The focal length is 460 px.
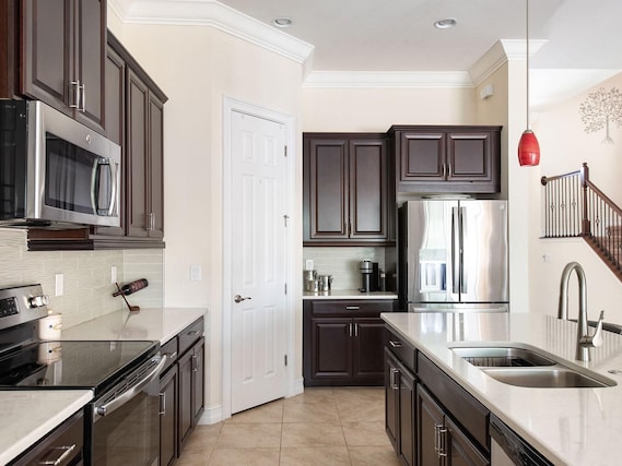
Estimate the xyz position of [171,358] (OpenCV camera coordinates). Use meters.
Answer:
(-0.78, 0.71, 2.57)

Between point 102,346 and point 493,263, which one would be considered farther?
point 493,263

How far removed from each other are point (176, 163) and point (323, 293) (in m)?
1.97

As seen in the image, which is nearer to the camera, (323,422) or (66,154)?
(66,154)

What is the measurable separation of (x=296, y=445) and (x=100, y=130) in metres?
2.38

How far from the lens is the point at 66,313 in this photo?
8.54 feet

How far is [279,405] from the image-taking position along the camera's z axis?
393 centimetres

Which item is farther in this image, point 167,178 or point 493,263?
point 493,263

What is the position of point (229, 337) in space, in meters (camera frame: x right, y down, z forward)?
(-0.65, 0.83, 3.62)

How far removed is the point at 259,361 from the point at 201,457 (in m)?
0.98

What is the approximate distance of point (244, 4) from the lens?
3.52 m

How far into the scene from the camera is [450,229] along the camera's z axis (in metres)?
4.20

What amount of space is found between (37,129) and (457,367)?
169cm

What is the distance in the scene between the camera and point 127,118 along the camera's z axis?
271 cm

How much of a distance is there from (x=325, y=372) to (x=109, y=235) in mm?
2657

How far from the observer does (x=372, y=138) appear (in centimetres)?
469

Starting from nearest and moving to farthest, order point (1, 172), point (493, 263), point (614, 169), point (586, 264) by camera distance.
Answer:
point (1, 172) < point (493, 263) < point (586, 264) < point (614, 169)

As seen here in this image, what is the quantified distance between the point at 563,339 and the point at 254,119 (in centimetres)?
281

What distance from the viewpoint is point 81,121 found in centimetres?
193

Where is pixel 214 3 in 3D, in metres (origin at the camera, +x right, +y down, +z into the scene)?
(-0.74, -1.77, 3.52)

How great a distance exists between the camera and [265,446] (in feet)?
10.3

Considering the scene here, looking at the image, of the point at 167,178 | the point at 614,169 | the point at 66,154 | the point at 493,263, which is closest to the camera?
the point at 66,154

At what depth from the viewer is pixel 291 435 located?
10.9 ft
